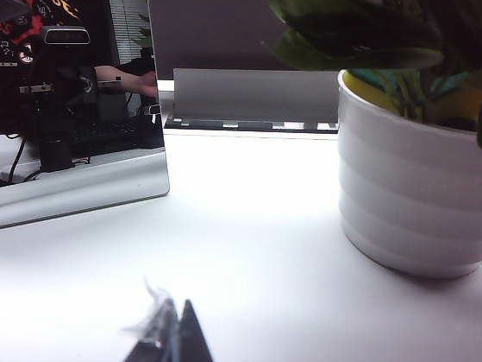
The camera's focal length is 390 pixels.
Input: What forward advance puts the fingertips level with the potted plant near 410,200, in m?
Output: 0.154
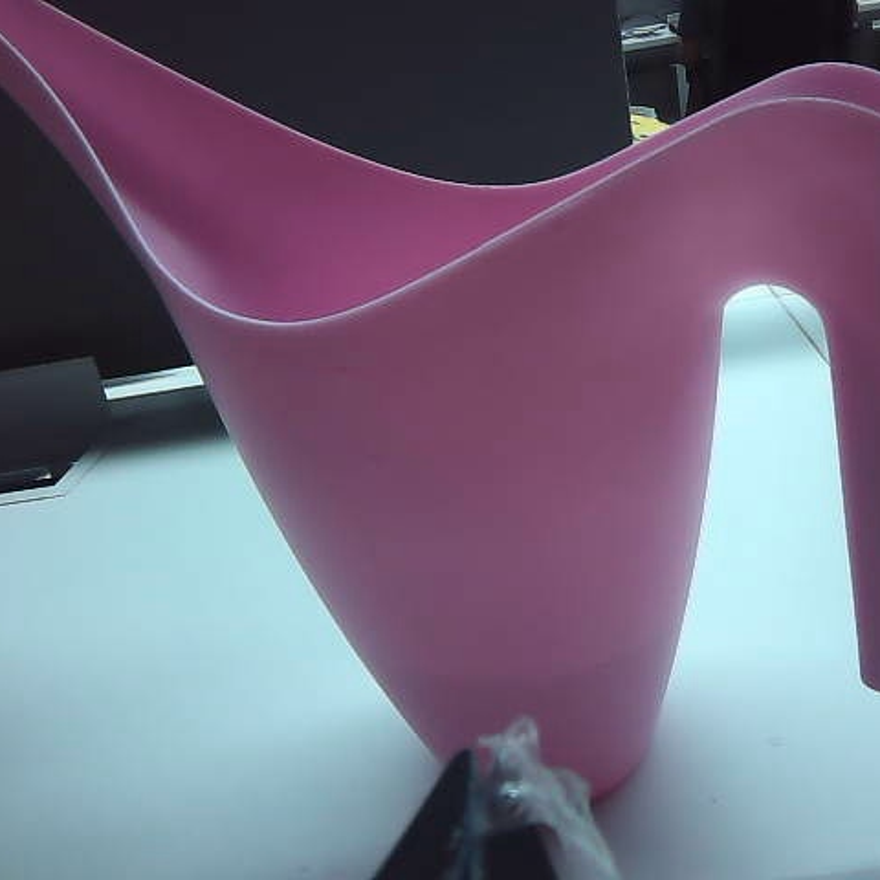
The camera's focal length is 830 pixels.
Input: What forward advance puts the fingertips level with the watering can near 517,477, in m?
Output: 0.092
